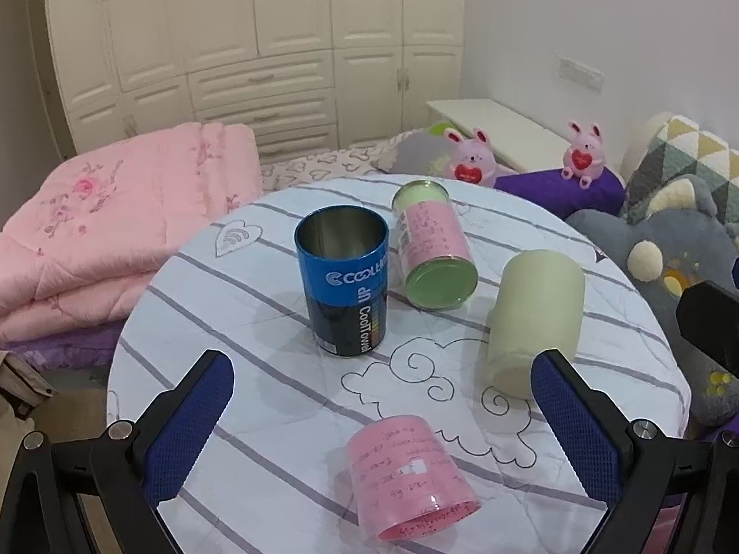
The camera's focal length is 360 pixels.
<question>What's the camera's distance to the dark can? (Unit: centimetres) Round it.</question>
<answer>28cm</answer>
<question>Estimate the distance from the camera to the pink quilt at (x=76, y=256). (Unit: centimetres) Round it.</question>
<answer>62cm</answer>
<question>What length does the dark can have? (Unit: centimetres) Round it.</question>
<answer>12cm</answer>
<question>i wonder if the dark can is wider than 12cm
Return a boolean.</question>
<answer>false</answer>
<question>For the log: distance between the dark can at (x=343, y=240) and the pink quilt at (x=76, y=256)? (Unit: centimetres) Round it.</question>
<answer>76cm</answer>
